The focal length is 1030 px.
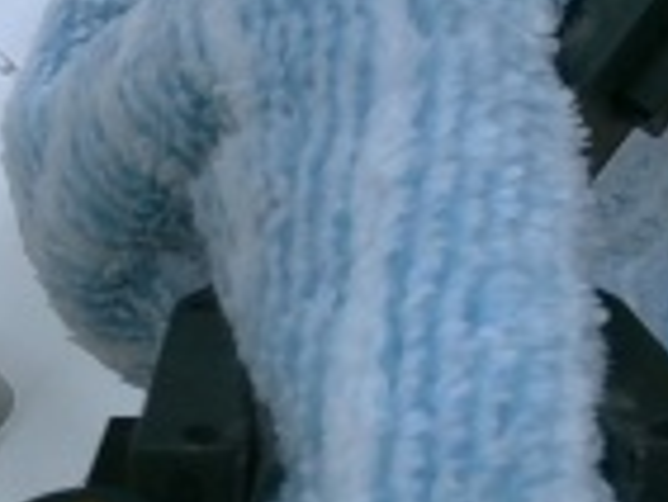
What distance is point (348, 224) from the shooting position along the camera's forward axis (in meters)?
0.080

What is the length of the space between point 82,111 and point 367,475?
0.156ft

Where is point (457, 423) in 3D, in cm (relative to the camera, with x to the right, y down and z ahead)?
(0.9, 1.2, 7.3)

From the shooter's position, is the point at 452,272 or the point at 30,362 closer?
the point at 452,272

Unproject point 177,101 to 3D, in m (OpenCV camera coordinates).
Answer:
(-0.014, -0.013, 0.091)

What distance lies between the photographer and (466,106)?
0.081 meters

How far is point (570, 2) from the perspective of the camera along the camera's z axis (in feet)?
0.354

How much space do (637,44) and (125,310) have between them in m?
0.066

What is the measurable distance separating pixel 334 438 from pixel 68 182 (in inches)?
1.84

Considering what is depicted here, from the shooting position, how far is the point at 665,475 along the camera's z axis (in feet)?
0.246

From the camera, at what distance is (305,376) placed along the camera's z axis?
0.255ft

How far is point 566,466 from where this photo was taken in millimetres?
72

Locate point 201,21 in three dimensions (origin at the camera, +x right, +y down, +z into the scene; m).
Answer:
(-0.011, -0.020, 0.089)

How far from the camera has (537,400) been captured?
0.073 metres

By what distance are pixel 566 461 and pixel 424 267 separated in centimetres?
1.7

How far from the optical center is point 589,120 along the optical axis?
112mm

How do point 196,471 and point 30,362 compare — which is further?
point 30,362

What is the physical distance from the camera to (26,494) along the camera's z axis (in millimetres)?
162
